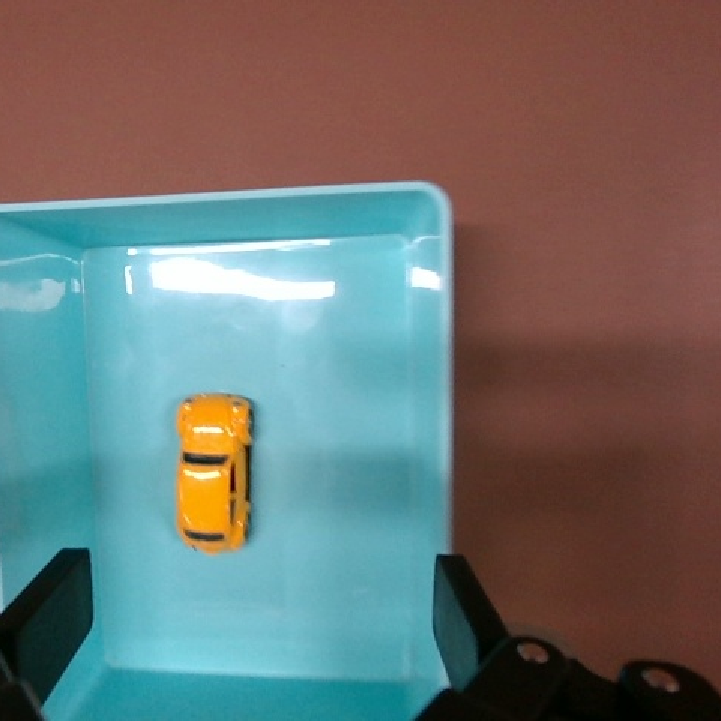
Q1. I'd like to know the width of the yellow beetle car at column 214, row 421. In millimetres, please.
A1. 43

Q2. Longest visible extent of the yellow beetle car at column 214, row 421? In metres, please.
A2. 0.099

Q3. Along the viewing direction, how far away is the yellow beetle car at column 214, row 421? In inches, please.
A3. 13.8

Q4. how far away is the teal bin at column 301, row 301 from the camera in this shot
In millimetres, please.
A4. 374

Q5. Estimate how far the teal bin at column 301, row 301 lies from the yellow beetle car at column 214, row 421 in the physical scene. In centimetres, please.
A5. 9.4

